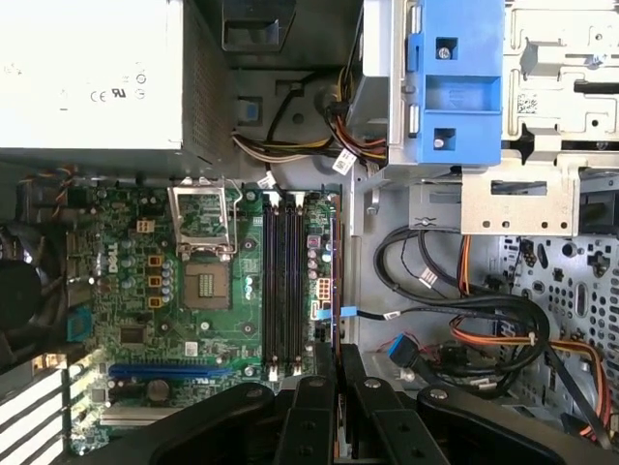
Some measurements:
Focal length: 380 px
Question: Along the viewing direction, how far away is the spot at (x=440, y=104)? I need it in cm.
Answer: approx. 18.7cm

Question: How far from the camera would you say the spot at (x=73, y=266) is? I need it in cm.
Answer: approx. 33.6cm

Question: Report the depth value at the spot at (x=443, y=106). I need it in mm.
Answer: approx. 187mm

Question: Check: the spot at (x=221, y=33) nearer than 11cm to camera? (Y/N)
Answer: N

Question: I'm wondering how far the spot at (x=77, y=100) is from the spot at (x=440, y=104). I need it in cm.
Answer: approx. 18.3cm

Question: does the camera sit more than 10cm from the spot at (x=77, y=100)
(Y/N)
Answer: Y

